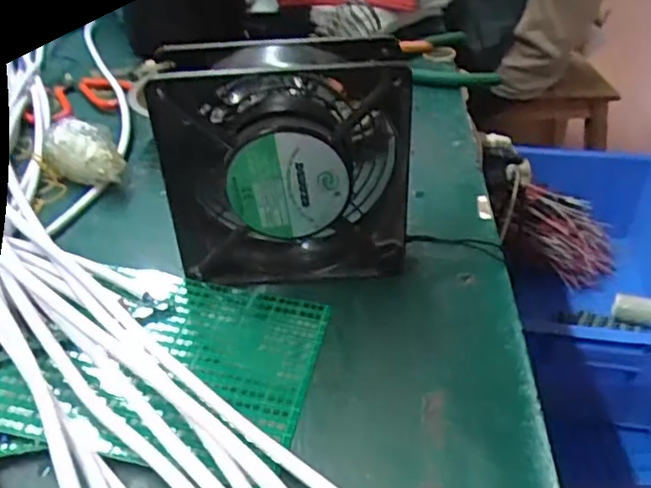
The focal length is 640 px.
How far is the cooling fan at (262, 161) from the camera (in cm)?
32.7
